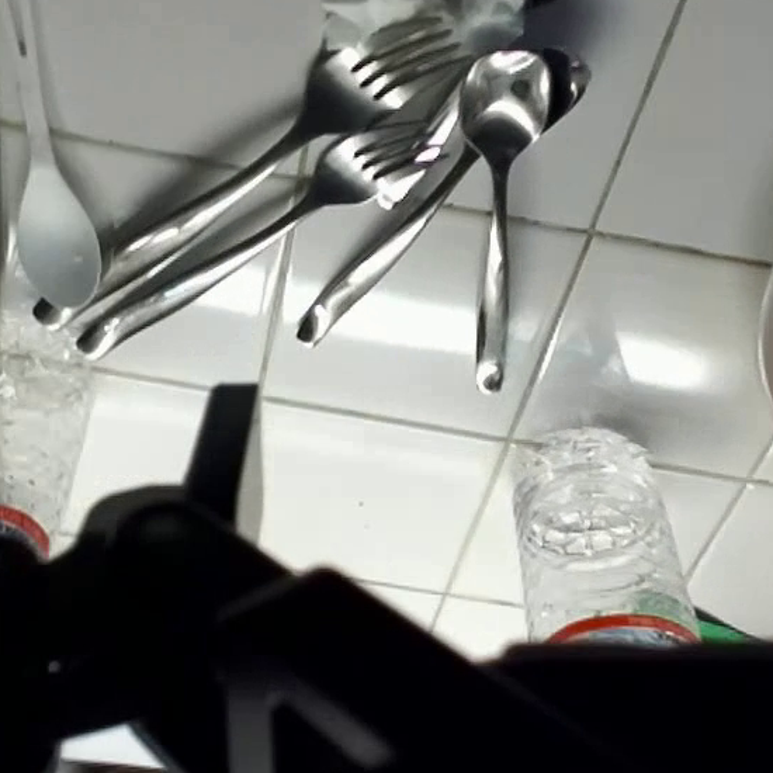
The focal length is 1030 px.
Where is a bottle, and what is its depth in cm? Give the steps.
Position in the image: (595, 531)
Edges: (518, 551), (670, 531)
Span in pixels = sqrt((670 - 518)^2 + (551 - 531)^2) = 153 px
Physical span ≈ 6.0 cm
Distance from the camera = focal length * physical span / span in pixels = 1030 * 6.0 / 153 = 40.4 cm
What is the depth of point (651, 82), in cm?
35.0
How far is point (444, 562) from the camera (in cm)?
50.8
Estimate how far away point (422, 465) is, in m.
0.468
